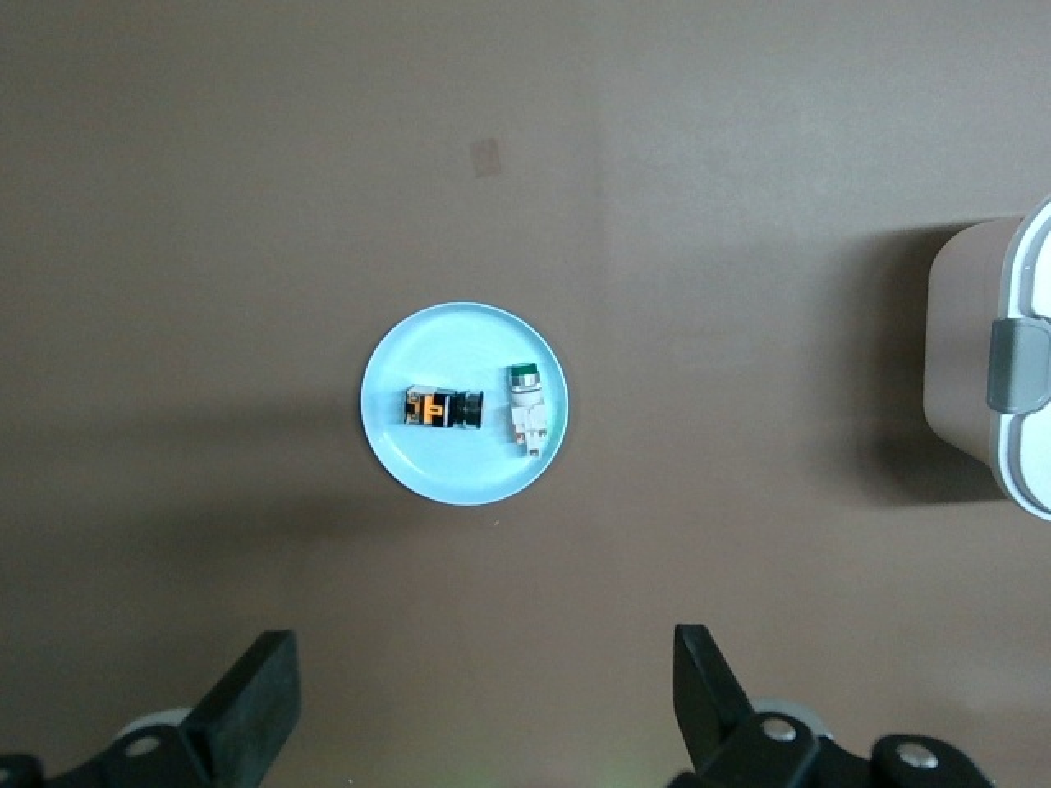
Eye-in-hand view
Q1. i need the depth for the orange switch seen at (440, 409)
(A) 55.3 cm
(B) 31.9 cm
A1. (A)

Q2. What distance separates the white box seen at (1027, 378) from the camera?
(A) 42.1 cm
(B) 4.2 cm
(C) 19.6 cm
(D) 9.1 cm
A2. (A)

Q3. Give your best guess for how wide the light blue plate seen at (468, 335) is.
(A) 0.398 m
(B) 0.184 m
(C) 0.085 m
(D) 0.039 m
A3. (B)

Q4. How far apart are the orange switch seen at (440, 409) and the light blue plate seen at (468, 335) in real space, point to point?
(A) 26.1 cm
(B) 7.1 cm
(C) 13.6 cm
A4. (B)

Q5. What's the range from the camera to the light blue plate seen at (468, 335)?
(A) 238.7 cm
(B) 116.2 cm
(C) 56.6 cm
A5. (C)

